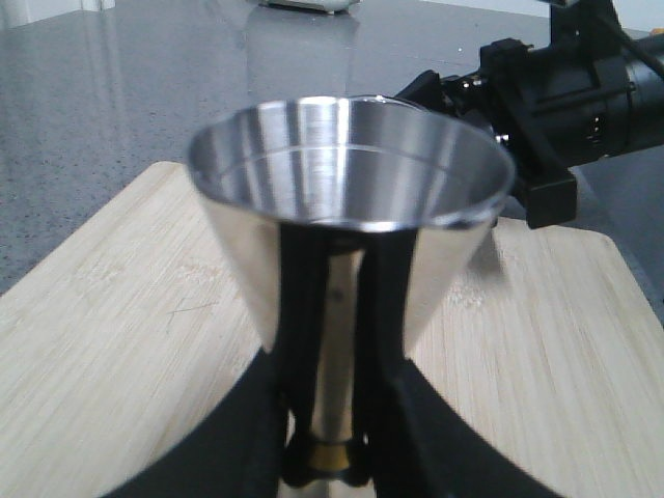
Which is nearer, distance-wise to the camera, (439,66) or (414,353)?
(414,353)

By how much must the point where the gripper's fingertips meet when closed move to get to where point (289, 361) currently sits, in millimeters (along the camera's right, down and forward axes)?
(-6, -13, -38)

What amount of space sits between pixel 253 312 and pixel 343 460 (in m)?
0.04

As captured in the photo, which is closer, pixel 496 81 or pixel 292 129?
pixel 292 129

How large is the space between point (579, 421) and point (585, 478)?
0.02 meters

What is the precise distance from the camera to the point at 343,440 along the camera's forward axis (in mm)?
93

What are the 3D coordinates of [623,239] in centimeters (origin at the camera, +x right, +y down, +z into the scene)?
(18.9, 0.7, 33.6)

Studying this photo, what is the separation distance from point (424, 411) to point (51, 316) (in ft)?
0.55

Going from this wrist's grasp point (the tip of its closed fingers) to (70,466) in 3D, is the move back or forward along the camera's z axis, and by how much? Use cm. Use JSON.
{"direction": "forward", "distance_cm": 3.2}

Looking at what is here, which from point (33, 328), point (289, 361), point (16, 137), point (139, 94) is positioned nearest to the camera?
point (289, 361)

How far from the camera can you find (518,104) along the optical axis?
0.24 meters

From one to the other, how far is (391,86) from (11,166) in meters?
0.39

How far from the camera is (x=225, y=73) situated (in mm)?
554

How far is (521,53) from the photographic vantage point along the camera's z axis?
9.79 inches

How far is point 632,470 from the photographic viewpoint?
168 millimetres

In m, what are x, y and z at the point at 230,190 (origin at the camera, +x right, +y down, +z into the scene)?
(-0.016, -0.006, 0.082)

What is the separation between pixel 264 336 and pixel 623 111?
226 mm

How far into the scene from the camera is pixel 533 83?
24.2 centimetres

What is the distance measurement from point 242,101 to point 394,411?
43.2cm

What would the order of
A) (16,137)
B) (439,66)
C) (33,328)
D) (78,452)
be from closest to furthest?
(78,452)
(33,328)
(16,137)
(439,66)

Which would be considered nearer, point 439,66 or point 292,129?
point 292,129

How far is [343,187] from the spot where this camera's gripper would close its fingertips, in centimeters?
4.7

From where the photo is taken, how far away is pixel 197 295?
0.714ft

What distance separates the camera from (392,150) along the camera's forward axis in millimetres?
93

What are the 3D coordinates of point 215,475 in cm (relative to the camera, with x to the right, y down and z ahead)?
(-1.5, 3.1, 6.5)

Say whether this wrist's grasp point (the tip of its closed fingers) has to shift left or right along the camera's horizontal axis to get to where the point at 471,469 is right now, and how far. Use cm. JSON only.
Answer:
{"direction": "right", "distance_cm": 1.9}

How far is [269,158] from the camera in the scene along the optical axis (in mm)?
88
